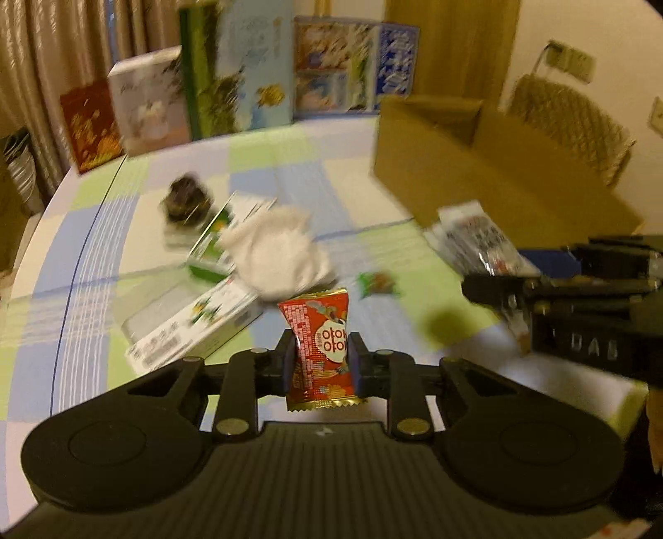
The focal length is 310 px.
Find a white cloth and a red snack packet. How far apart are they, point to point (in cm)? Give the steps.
White cloth: pixel (274, 255), depth ~ 27.0 cm
Red snack packet: pixel (316, 319), depth ~ 14.7 cm
Offset in the image plane ~ 5.1 cm
Depth offset = 27.0 - 14.7 = 12.3 cm
Total distance = sqrt(offset in the image plane**2 + depth offset**2) = sqrt(5.1**2 + 12.3**2) = 13.3 cm
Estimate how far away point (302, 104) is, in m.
0.582
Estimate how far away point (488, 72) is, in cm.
73.8
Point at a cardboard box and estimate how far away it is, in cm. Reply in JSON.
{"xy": [443, 150], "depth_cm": 28.8}
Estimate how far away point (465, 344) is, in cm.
26.4
